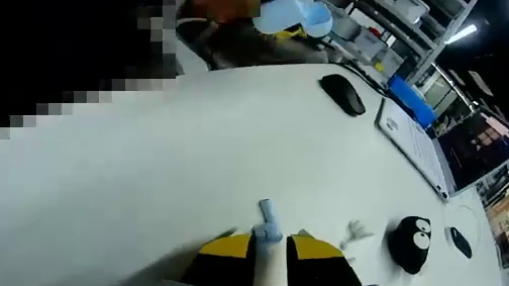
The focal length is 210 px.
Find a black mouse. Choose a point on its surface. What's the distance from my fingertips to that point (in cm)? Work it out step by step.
Where the fingertips would meet: at (292, 221), depth ≈ 12.8 cm
Black mouse: at (341, 93), depth ≈ 34.8 cm
Forward = object depth − fingertip depth = 34.8 − 12.8 = 22.0 cm
Right of the fingertips ≈ 10.3 cm
Down from the fingertips ≈ -12.6 cm
Straight-line distance = √(forward² + right² + down²) = √(22.0² + 10.3² + (-12.6)²) = 27.4 cm
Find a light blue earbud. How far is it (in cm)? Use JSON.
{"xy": [269, 219], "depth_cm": 13.9}
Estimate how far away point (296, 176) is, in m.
0.186
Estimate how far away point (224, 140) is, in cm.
17.1
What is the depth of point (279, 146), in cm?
20.2
